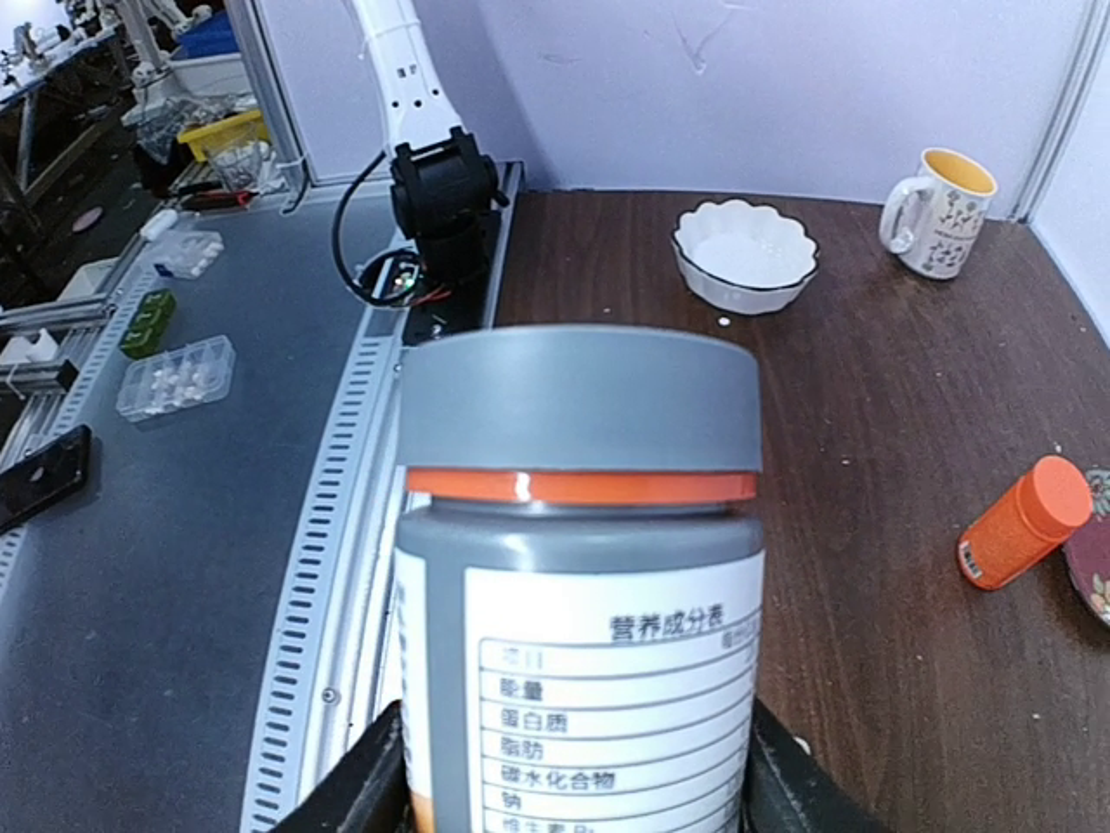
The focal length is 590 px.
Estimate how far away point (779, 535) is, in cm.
39.0
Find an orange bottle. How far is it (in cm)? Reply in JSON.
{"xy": [1046, 504], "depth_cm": 27.0}
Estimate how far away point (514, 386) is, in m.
0.06
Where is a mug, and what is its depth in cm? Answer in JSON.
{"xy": [933, 212], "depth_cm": 48.2}
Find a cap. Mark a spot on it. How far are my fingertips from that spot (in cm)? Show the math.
Where the fingertips would meet: at (572, 728), depth ≈ 9.2 cm
Cap: at (561, 398), depth ≈ 6.0 cm
Forward = object depth - fingertip depth = 6.0 - 9.2 = -3.2 cm
Right of the fingertips ≈ -0.2 cm
Down from the fingertips ≈ -5.6 cm
Distance = √(forward² + right² + down²) = √((-3.2)² + (-0.2)² + (-5.6)²) = 6.5 cm
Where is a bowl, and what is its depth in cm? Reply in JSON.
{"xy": [746, 255], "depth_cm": 53.7}
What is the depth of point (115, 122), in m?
2.83
